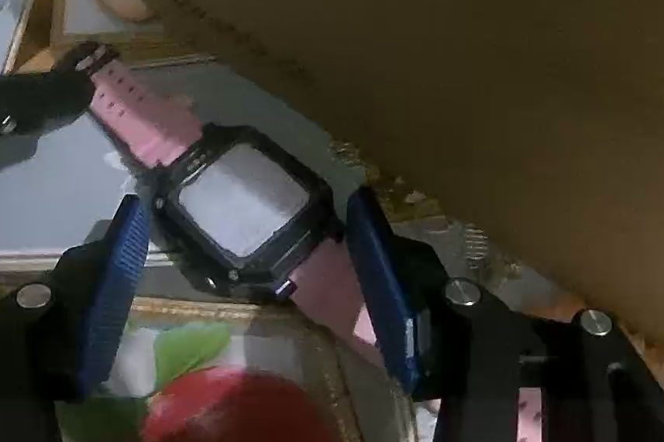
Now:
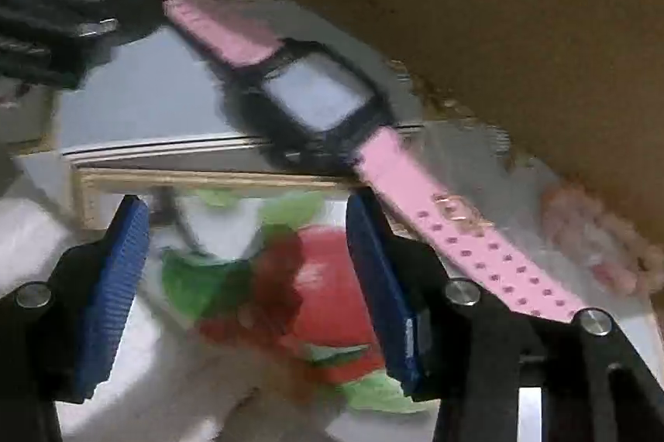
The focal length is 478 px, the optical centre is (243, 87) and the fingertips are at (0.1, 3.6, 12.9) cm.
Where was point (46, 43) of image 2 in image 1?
out of view
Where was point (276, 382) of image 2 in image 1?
out of view
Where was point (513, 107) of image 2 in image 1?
[489, 199]
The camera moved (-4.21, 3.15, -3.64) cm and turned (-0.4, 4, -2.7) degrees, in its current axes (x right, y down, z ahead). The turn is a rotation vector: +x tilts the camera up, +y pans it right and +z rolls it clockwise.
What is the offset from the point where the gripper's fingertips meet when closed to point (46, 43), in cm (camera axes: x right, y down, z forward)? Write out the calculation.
In image 1: out of view, so can't triangulate
Estimated depth ~ 13.6 cm
Right of the camera ~ -6.0 cm
Down from the camera ~ -1.3 cm
From the fingertips = (right, down, depth) - fingertips = (-6.0, -1.3, 13.6) - (0.1, 3.6, 12.9) = (-6.1, -4.9, 0.7) cm
Between the fingers? no
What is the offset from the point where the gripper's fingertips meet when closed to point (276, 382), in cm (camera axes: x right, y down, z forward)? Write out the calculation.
In image 1: out of view, so can't triangulate
Estimated depth ~ 12.6 cm
Right of the camera ~ 1.0 cm
Down from the camera ~ 9.0 cm
From the fingertips = (right, down, depth) - fingertips = (1.0, 9.0, 12.6) - (0.1, 3.6, 12.9) = (0.9, 5.4, -0.3) cm
Between the fingers? no
